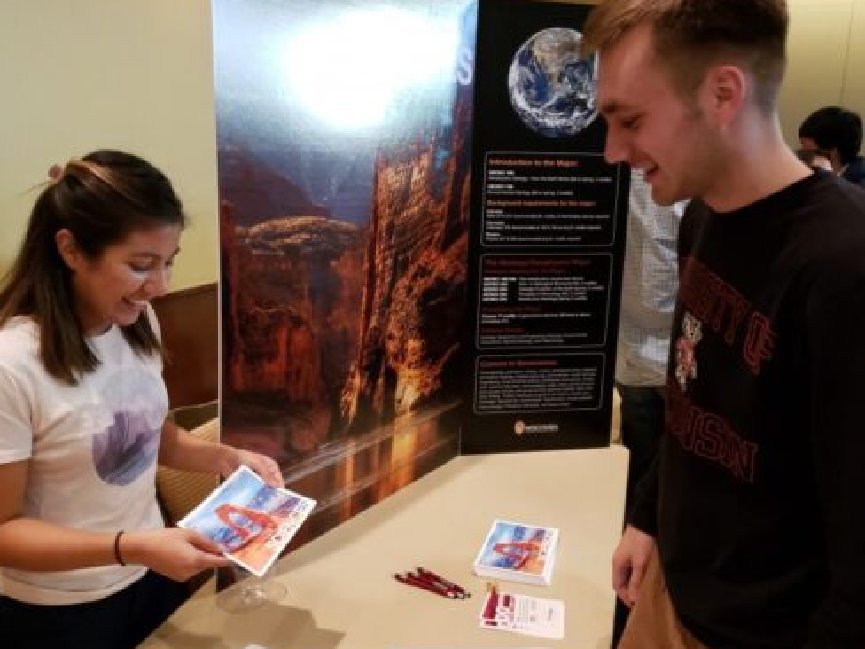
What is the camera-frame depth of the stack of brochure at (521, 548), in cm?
173.6
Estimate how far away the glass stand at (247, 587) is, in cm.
156.4
